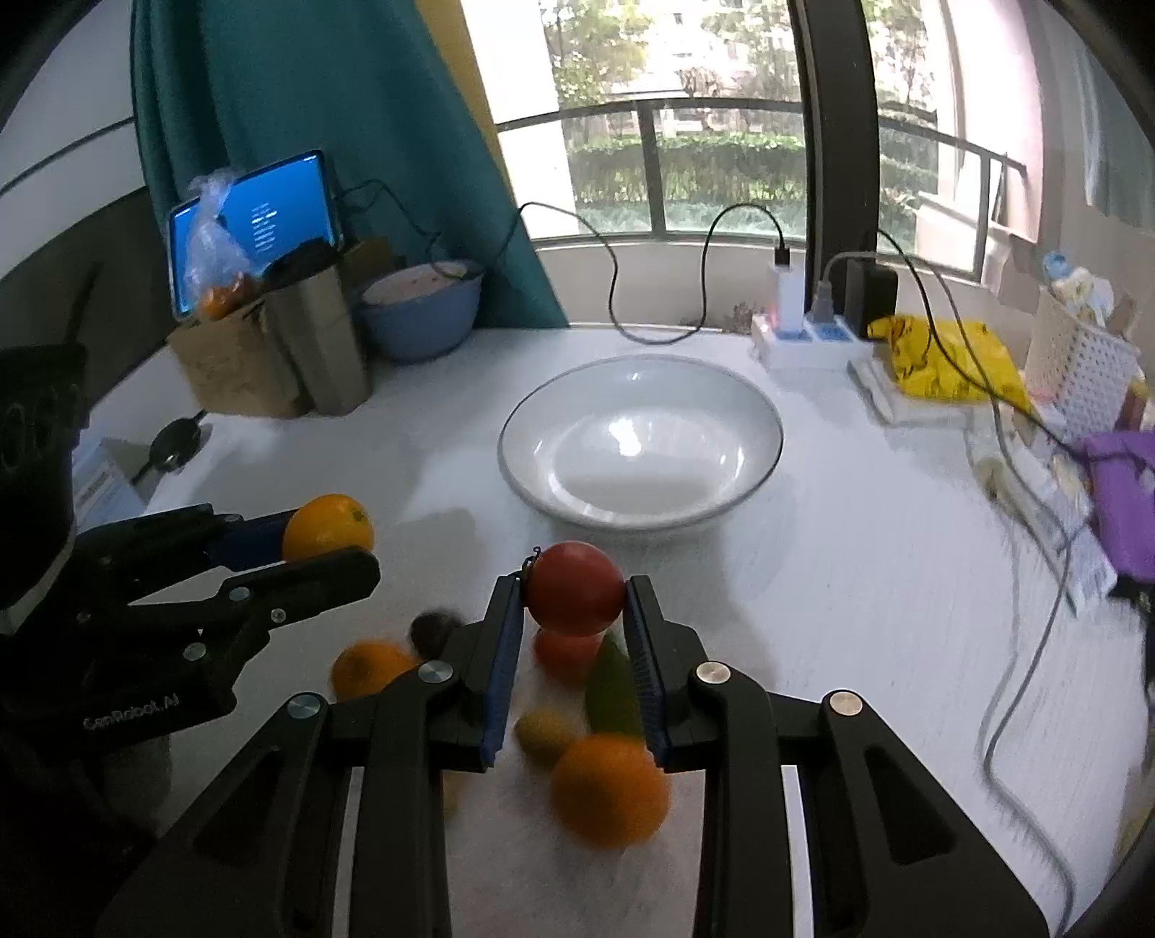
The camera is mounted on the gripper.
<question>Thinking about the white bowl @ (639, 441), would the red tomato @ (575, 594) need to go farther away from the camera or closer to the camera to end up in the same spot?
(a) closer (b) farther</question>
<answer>(b) farther</answer>
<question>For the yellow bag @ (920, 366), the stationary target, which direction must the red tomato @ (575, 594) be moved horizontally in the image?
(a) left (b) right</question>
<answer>(b) right</answer>
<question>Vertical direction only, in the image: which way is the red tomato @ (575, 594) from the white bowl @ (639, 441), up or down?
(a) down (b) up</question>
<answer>(a) down</answer>
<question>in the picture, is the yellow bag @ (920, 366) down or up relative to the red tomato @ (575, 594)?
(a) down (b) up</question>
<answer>(b) up</answer>
